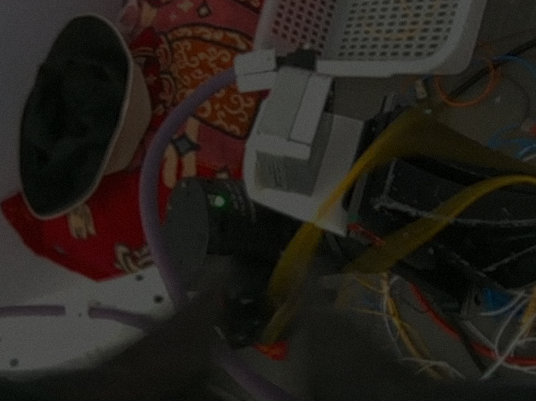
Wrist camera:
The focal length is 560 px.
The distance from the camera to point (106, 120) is sixty-six centimetres.
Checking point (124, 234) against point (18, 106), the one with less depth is point (124, 234).
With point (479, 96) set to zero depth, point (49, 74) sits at thirteen centimetres.
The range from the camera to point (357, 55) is sixty-eight centimetres.
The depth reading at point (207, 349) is nine centimetres.
